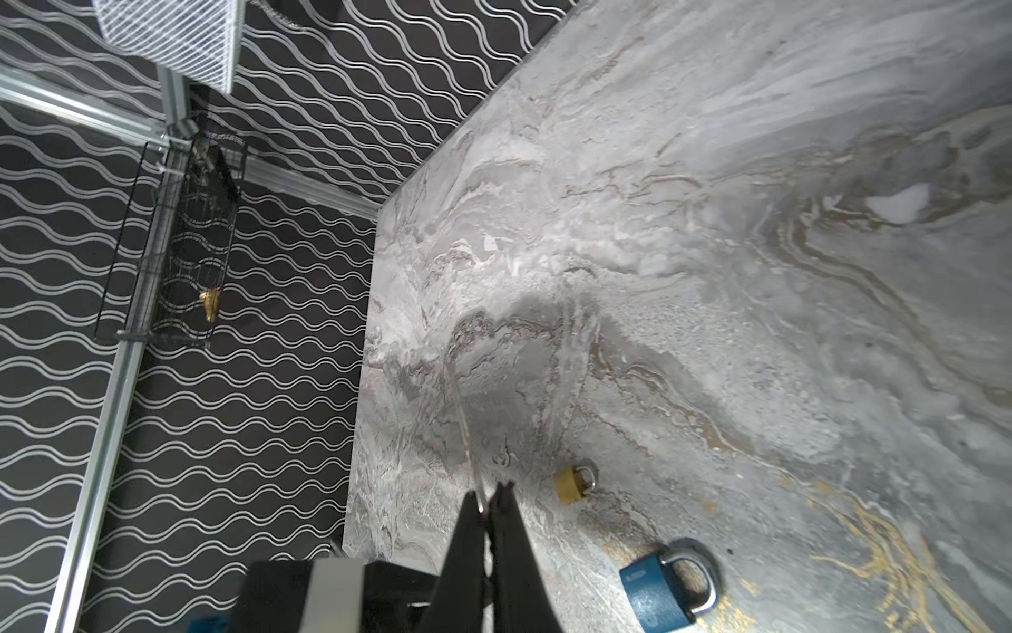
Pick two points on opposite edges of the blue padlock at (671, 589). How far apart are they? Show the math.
Real size ~ 5.9 cm
Endpoints: (631, 605), (715, 573)
Apparent size = sqrt((715 - 631)**2 + (605 - 573)**2) = 90 px
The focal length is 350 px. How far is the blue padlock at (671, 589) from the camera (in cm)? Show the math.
Depth = focal length * real size / apparent size = 350 * 5.9 / 90 = 22.9 cm
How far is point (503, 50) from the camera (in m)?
0.50
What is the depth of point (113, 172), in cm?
64.2
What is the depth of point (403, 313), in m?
0.66
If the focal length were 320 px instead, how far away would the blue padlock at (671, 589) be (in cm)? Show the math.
Depth = focal length * real size / apparent size = 320 * 5.9 / 90 = 21.0 cm
